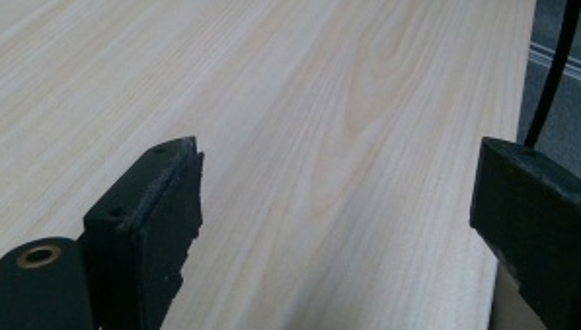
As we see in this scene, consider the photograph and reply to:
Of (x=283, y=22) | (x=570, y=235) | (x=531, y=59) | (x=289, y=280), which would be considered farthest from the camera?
(x=531, y=59)

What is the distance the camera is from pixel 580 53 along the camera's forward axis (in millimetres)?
1202

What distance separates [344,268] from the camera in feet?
0.488

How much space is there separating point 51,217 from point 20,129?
0.042 meters

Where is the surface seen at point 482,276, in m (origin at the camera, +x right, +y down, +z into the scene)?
(0.069, 0.040, 0.152)

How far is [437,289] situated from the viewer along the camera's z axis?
148 mm

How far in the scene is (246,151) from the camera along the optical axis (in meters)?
0.170

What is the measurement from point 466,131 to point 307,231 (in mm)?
89

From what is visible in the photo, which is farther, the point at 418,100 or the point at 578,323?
the point at 418,100

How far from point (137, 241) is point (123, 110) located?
120 millimetres

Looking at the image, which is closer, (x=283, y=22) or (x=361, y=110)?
(x=361, y=110)

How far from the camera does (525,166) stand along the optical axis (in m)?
0.077

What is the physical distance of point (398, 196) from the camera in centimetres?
16.7

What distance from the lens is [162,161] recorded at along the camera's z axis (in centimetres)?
8.8

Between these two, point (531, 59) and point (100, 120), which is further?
point (531, 59)

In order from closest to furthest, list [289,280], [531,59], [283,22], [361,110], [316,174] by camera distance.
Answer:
[289,280] < [316,174] < [361,110] < [283,22] < [531,59]

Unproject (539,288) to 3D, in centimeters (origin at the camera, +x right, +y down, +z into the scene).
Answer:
(4.5, 2.2, 7.6)

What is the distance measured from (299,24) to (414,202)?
0.109 meters

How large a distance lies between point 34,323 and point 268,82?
149 mm

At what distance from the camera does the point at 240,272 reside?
145mm

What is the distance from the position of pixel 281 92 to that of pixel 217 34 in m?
0.047

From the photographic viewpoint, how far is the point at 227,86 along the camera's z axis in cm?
18.7

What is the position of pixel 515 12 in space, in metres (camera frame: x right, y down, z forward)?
(0.134, -0.090, 0.242)
